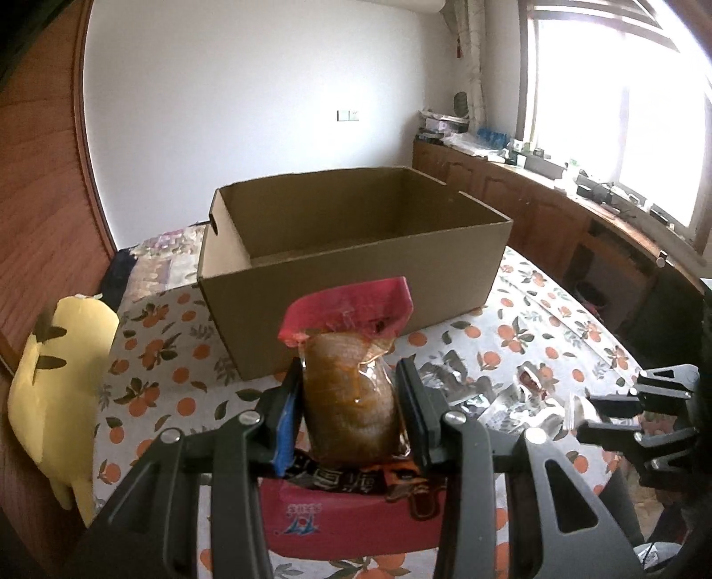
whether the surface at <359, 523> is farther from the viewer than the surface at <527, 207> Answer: Nope.
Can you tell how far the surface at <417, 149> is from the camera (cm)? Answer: 200
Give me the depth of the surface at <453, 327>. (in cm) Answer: 31
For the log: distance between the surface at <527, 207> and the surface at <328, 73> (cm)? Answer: 159
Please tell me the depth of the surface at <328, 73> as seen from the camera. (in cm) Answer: 145
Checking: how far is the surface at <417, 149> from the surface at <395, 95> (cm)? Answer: 50
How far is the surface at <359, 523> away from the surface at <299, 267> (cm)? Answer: 16
